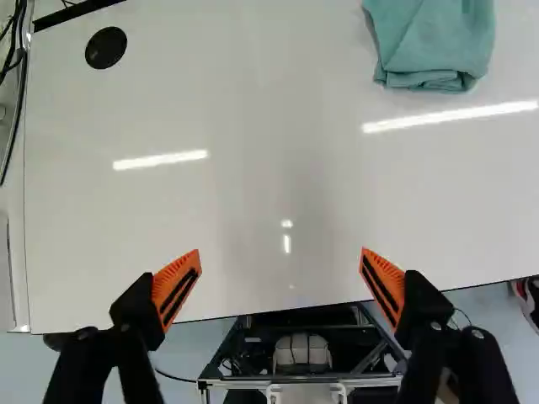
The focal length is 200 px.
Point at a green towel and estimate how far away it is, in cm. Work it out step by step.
Location: (434, 43)
Edges: (376, 46), (493, 46)
Apparent size = 493 − 376 = 117 px
Physical size ≈ 15.1 cm
Depth = focal length × physical size / apparent size = 200 × 15.1 / 117 = 25.8 cm
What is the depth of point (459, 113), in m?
0.293
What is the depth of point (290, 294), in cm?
29.5
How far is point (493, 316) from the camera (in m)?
0.941
